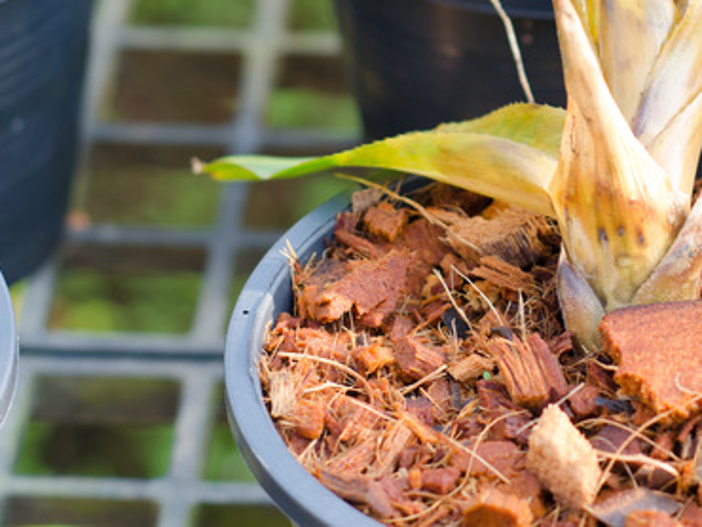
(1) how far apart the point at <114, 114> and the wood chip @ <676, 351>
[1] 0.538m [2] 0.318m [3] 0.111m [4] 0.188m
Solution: 2
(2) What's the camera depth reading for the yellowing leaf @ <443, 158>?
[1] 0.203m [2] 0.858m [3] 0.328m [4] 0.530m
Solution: 4
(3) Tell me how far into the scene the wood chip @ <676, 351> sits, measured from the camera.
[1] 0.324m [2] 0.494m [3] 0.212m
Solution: 2
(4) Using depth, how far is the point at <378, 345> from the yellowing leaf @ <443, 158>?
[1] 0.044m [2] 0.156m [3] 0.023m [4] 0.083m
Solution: 1
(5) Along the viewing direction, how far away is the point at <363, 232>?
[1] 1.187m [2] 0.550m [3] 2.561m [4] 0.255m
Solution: 2
